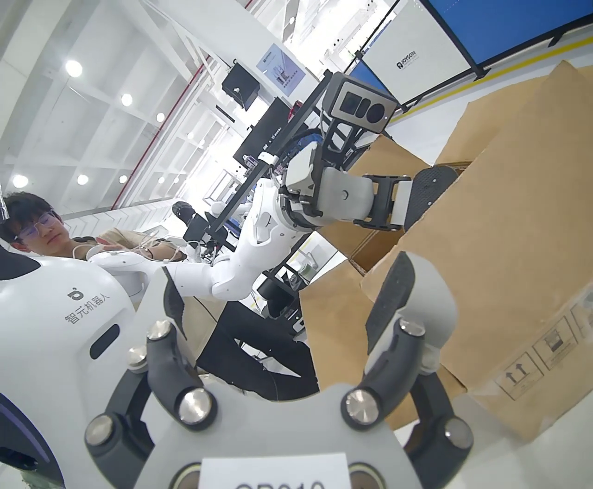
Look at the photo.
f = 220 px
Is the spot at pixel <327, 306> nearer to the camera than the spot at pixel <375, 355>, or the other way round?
The spot at pixel <375, 355>
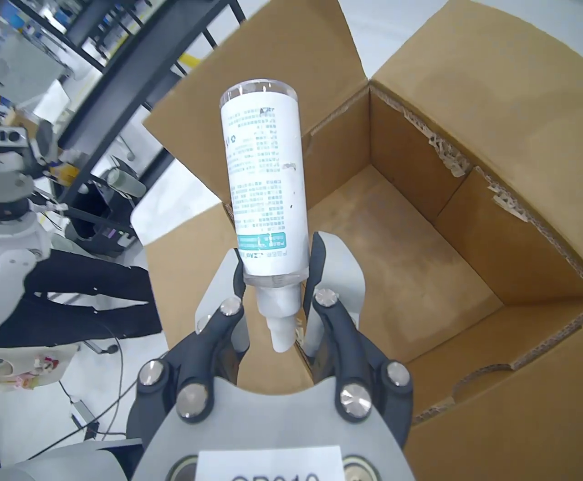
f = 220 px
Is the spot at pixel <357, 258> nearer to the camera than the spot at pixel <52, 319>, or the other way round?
The spot at pixel <357, 258>
